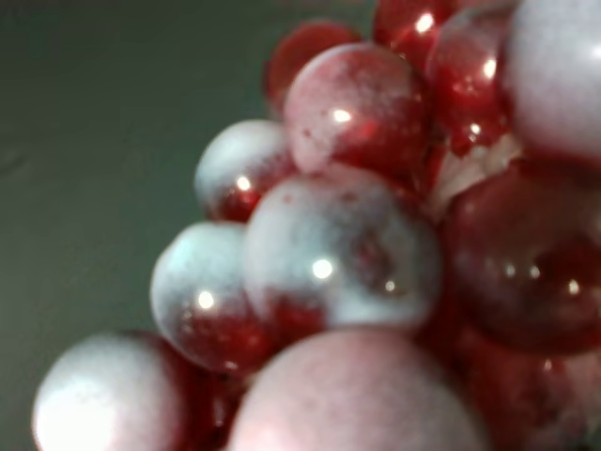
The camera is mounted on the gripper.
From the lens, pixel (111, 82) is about 34.1 centimetres away.
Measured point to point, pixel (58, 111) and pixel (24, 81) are 2.6 centimetres apart.
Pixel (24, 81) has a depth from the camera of 33.8 centimetres.
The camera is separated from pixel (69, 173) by 33.8 centimetres.
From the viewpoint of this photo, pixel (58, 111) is 33.9 centimetres away.
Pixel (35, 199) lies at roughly 33.6 centimetres from the camera.
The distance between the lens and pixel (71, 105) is 33.9 centimetres.
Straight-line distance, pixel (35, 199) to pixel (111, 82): 8.2 centimetres.
